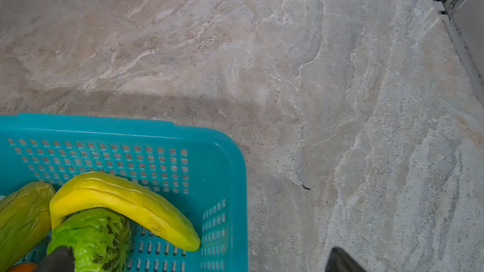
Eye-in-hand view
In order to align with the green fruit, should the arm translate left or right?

Left.

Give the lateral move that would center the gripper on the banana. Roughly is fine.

7cm left.

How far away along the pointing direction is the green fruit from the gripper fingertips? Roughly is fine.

9cm.

